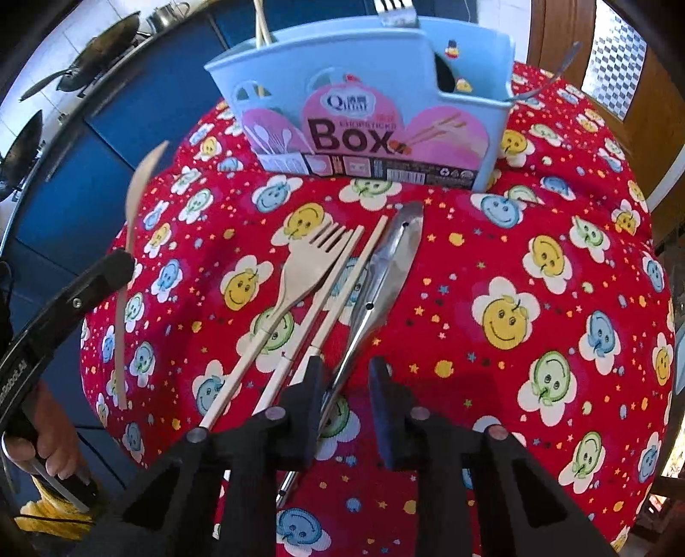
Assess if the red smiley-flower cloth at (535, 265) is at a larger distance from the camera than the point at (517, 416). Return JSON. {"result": true}
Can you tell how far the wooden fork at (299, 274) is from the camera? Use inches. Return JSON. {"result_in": 5.9}
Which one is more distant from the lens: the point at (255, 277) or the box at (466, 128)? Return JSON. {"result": "point at (255, 277)"}
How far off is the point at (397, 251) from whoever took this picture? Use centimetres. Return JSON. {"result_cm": 14.5}
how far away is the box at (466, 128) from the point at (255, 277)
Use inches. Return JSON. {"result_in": 6.2}
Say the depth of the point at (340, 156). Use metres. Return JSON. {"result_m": 0.160}
